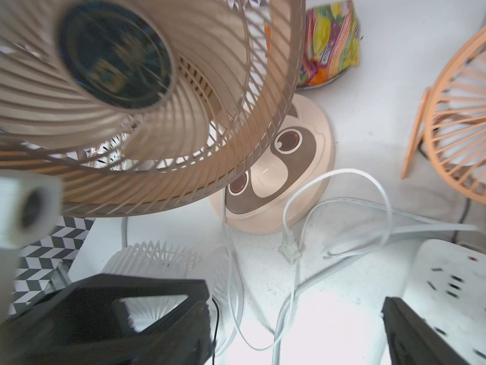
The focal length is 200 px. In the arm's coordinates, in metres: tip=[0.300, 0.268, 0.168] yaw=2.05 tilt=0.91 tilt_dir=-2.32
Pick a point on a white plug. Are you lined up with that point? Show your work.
White plug: at (289, 246)
Spot straight below the gripper: (331, 286)
Error right in the picture ≈ -0.049 m
Error up in the picture ≈ 0.041 m
Picture right, in the arm's axes = (cos(yaw), sin(yaw)) = (cos(2.05), sin(2.05)) = (-0.461, 0.887)
Picture up, in the arm's axes = (-sin(yaw), cos(yaw)) = (-0.887, -0.461)
Move = error right × picture right + error up × picture up = -0.049 × (-0.461, 0.887) + 0.041 × (-0.887, -0.461) = (-0.014, -0.062) m
Target = tip + move = (0.300, 0.268) + (-0.014, -0.062) = (0.286, 0.206) m
Distance to move = √((-0.014)² + (-0.062)²) = 0.064 m
Lined up (within 0.02 m)? 0.064 ≥ 0.02, so no
